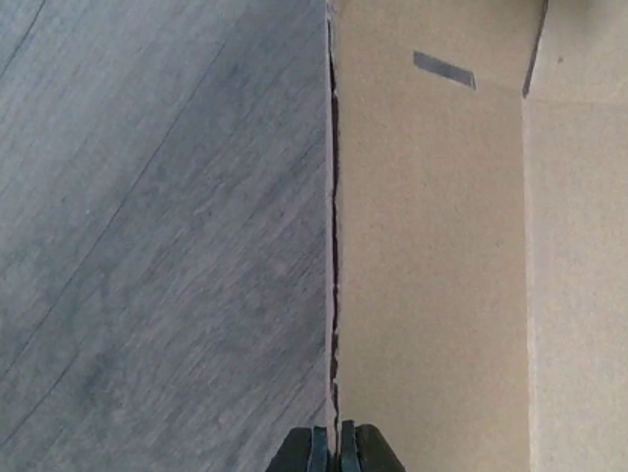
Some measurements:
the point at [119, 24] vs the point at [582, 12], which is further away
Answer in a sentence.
It's the point at [119, 24].
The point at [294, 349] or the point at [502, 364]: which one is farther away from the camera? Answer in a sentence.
I think the point at [294, 349].
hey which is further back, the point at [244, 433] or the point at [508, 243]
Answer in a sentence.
The point at [244, 433] is further away.
